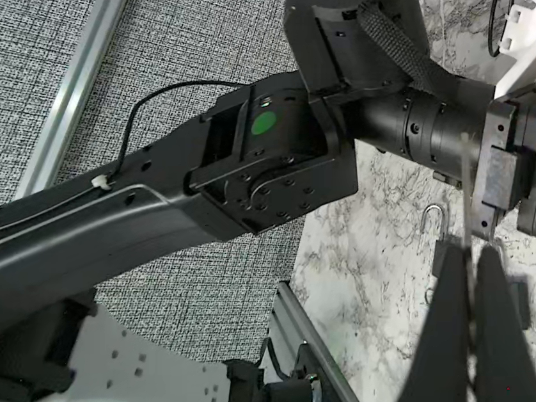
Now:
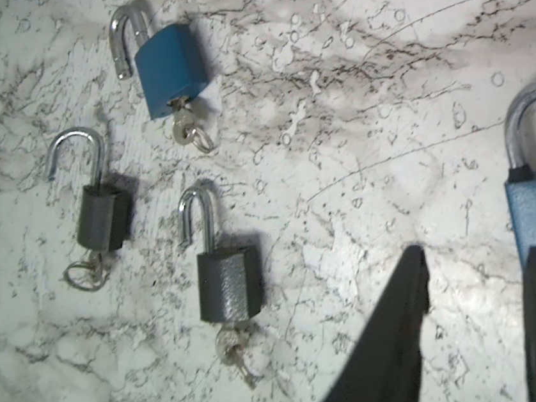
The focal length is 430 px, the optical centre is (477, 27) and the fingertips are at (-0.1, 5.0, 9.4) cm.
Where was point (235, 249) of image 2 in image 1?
[511, 283]
